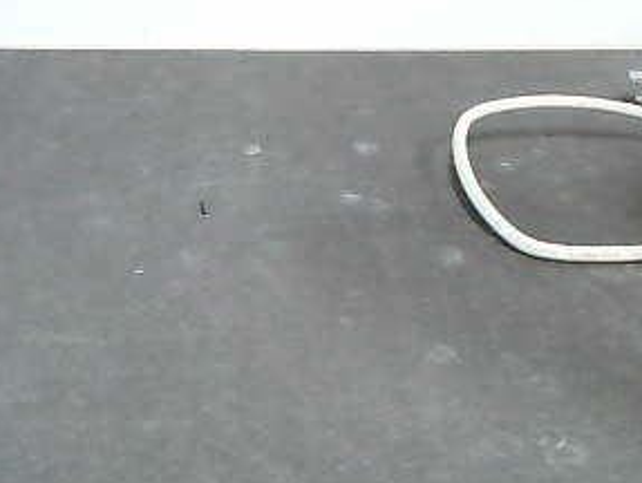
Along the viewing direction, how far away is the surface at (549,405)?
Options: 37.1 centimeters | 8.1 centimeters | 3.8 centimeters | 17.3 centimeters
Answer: 37.1 centimeters
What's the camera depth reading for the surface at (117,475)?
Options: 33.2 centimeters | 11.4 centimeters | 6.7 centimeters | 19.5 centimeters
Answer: 33.2 centimeters
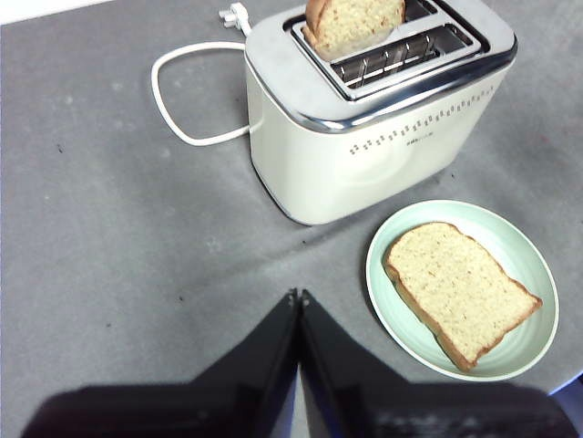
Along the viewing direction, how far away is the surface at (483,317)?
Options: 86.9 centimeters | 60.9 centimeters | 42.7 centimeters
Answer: 42.7 centimeters
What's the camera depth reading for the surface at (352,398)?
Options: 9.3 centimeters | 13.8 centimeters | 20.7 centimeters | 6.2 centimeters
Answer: 6.2 centimeters
